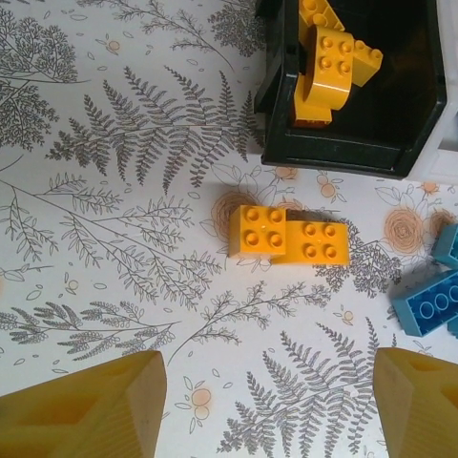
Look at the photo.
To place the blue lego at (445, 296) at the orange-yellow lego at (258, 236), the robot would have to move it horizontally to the left in the image.
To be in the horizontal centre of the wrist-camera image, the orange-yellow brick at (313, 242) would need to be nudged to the left.
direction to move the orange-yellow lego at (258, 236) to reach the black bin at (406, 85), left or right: right
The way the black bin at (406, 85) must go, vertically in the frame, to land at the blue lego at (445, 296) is down.
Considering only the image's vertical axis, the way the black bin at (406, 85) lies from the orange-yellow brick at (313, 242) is up.
